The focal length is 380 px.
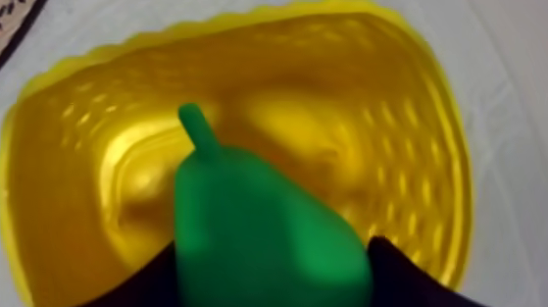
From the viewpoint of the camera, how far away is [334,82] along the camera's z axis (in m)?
0.230

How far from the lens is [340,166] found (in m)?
0.256

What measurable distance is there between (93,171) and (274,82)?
124 mm

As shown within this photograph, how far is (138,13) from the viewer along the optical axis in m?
0.222

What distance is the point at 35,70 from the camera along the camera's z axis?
20.8cm

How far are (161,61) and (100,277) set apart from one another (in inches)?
5.11

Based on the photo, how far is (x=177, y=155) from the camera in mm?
232

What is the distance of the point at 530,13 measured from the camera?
9.69 inches

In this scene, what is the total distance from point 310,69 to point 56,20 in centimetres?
16.9

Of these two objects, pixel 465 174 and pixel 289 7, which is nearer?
pixel 289 7

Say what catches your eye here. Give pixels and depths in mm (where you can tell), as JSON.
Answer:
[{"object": "yellow basket", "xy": [425, 116], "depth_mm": 183}, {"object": "pear", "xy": [247, 204]}]

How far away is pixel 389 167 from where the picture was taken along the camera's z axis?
230 mm

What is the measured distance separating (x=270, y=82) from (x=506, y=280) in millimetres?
298

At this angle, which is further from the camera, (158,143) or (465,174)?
(158,143)

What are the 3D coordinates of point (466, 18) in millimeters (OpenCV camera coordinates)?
(161, -117, 280)

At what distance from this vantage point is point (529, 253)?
1.044 ft

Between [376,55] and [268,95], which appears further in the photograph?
[268,95]

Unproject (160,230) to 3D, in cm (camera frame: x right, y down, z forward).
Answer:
(-7.4, 4.9, 23.5)
